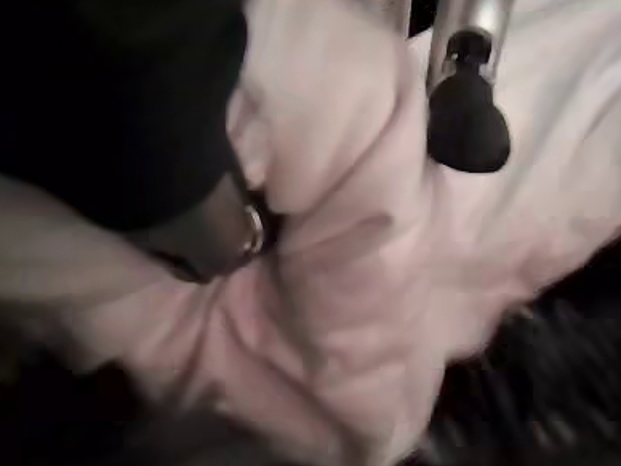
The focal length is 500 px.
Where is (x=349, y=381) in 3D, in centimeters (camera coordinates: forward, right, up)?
(12.9, 1.0, -3.7)

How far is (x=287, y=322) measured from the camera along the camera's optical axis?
12.1cm

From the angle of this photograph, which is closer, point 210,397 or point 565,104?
point 210,397

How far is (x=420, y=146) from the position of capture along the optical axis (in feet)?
0.326

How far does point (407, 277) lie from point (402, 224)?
15 mm

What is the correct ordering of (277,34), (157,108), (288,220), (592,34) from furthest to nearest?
1. (592,34)
2. (288,220)
3. (277,34)
4. (157,108)

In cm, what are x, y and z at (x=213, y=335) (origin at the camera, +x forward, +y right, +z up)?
(12.5, -2.4, -2.5)

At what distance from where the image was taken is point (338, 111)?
0.299 feet

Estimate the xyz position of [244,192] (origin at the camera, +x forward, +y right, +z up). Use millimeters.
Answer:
(88, -12, 7)

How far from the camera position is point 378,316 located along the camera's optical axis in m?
0.118

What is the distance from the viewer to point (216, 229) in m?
0.084

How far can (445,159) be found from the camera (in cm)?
12.6

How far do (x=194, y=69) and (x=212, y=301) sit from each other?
72 mm

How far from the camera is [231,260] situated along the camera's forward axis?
9.2 centimetres

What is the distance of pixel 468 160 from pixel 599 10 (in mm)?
108

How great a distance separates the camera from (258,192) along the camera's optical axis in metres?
0.097

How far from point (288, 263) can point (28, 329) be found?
6.0 centimetres

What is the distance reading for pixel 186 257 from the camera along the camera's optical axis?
3.41 inches

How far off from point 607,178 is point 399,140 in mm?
132

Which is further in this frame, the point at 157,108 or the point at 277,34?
the point at 277,34

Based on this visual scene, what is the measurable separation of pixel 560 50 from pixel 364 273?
0.431 ft

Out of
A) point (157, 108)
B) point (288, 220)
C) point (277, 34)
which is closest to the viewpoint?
point (157, 108)
